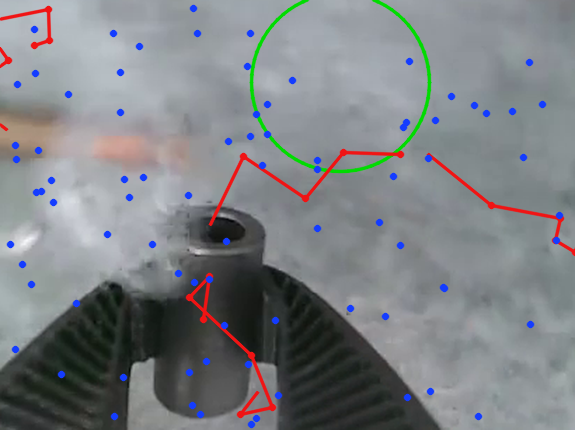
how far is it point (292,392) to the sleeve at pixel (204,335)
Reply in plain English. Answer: They're about 1.0 inches apart.
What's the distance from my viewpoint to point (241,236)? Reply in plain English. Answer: About 4.7 inches from the camera.
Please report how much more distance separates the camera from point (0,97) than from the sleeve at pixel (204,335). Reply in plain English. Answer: by 1.1 inches
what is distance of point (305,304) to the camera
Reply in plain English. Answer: 4.7 inches.
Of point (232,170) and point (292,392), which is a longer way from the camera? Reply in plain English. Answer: Point (232,170), I'd say.
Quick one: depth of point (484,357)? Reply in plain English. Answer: 7.0 inches from the camera.
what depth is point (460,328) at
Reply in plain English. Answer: I'd say 6.9 inches.
